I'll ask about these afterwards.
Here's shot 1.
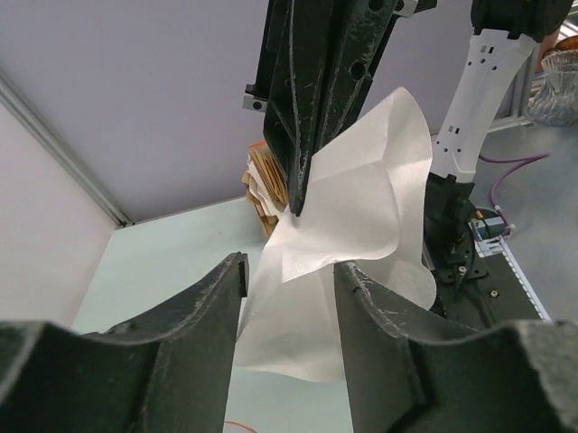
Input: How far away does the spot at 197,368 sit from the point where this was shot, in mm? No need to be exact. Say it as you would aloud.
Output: eighty-one millimetres
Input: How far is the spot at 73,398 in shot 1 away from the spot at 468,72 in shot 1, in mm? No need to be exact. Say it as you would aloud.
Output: five hundred twenty-nine millimetres
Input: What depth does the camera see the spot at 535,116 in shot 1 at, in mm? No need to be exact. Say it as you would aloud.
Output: seven hundred forty-eight millimetres
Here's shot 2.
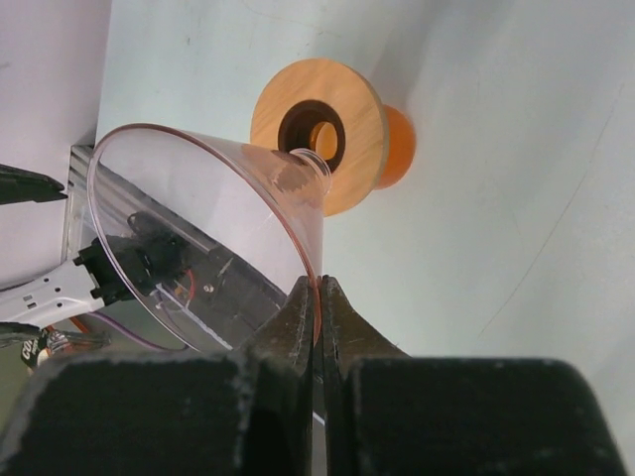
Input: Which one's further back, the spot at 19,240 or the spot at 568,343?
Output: the spot at 19,240
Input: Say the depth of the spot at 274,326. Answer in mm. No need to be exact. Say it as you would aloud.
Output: ninety-five millimetres
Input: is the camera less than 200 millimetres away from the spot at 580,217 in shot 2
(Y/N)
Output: N
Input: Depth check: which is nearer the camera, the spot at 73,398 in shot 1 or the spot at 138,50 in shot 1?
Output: the spot at 73,398 in shot 1
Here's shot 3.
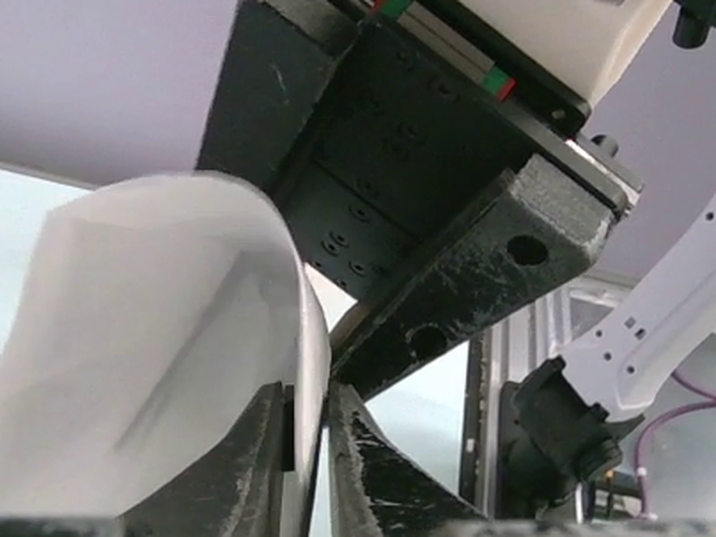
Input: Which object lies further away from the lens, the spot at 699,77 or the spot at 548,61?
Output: the spot at 699,77
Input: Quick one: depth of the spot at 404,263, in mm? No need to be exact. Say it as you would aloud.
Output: one hundred sixty millimetres
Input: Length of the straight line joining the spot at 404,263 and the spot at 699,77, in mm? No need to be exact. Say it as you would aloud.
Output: six hundred forty-seven millimetres
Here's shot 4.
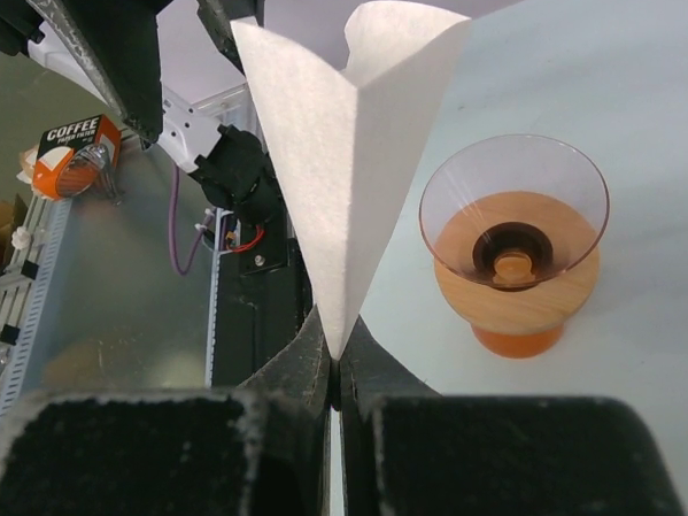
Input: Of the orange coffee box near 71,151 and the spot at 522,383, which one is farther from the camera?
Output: the orange coffee box near 71,151
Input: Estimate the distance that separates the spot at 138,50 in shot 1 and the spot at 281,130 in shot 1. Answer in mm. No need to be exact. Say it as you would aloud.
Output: six hundred twenty-eight millimetres
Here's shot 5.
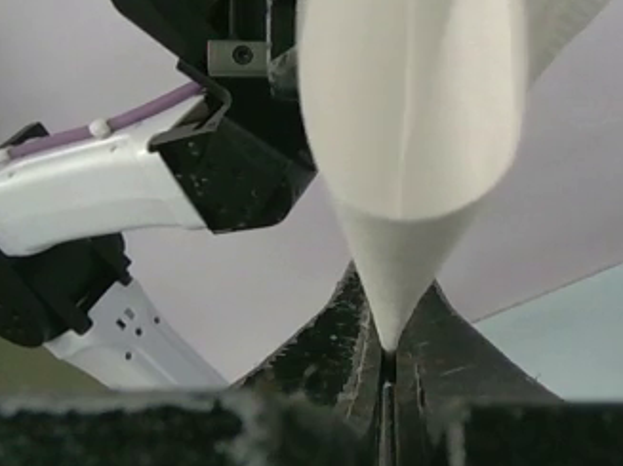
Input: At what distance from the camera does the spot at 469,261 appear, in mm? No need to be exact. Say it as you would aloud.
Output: eight hundred sixty-one millimetres
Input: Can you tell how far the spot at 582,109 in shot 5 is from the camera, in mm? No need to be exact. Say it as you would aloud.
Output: seven hundred fifty millimetres
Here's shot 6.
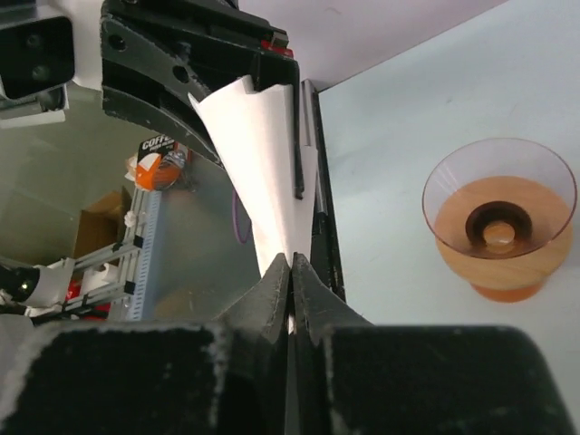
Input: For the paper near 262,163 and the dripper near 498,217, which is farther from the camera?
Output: the dripper
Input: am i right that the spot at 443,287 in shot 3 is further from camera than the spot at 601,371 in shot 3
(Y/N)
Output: N
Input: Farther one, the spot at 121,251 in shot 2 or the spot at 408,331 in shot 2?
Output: the spot at 408,331 in shot 2
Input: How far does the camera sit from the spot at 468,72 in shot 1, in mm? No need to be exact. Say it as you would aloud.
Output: four hundred fifty-four millimetres
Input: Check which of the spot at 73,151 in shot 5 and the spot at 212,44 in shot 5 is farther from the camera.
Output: the spot at 73,151 in shot 5
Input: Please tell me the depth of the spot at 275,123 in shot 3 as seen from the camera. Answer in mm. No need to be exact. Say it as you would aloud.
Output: one hundred forty-seven millimetres
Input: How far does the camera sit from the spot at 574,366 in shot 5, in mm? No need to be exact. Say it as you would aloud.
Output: seven hundred seventeen millimetres
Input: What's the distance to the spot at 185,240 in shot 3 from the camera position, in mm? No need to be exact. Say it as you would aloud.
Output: one hundred fifty-seven millimetres
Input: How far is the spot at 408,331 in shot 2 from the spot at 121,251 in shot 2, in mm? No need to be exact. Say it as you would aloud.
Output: three hundred forty-five millimetres
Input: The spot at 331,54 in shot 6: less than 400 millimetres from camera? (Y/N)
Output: N
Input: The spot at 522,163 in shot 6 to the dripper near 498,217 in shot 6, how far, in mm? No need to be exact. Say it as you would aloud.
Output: fifty-eight millimetres
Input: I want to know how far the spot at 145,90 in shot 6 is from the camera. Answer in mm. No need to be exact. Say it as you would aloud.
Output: two hundred two millimetres
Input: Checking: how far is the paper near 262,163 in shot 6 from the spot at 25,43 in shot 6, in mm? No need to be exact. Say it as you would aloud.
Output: one hundred thirty-six millimetres
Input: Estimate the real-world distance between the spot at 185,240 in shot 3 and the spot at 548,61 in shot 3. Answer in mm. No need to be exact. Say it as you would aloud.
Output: eighty-five millimetres
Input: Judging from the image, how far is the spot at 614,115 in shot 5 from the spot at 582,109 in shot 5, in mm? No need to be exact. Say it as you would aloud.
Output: thirty-six millimetres
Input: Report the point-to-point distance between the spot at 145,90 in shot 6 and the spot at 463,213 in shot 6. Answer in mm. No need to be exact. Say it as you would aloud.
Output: three hundred twenty-one millimetres
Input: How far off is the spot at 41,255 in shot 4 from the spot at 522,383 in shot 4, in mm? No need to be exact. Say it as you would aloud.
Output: eight hundred thirty-one millimetres
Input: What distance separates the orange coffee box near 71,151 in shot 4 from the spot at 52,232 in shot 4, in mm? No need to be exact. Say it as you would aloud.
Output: one hundred fifty-nine millimetres
